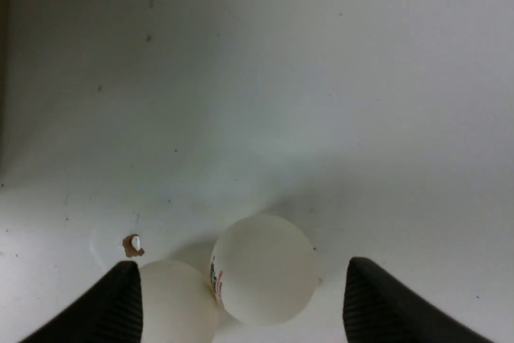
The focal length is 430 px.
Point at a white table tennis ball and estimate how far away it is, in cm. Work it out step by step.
Position in the image: (264, 274)
Edges: (256, 215), (270, 324)
Size in pixels = √((270 - 256)² + (324 - 215)²) = 110 px
Physical size ≈ 4.0 cm
Depth = focal length × physical size / size in pixels = 430 × 4.0 / 110 = 15.6 cm
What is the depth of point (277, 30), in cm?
18.4
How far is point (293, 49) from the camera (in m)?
0.18
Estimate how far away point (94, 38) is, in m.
0.18
